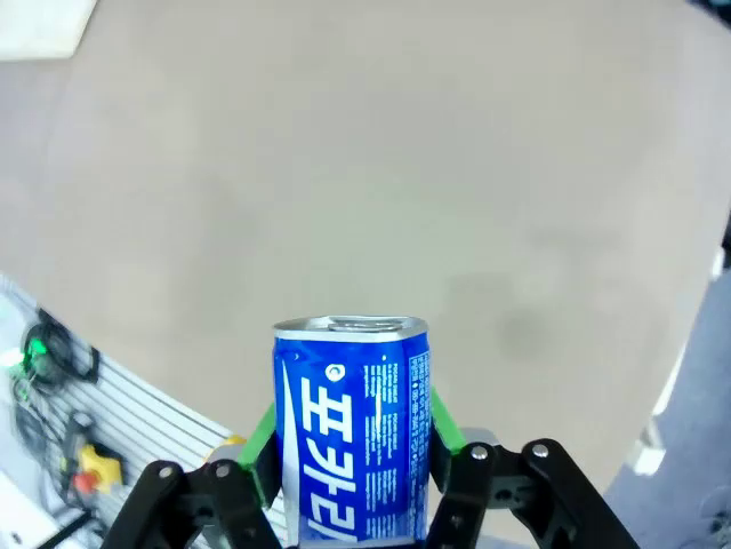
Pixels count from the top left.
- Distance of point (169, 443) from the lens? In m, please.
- 0.603 metres.
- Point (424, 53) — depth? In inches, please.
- 12.3 inches.
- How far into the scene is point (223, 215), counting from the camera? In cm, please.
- 37.3 centimetres.
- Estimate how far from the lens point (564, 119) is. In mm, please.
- 297 millimetres.
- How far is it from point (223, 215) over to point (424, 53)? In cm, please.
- 23.8 centimetres.
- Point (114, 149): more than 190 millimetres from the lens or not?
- Yep.
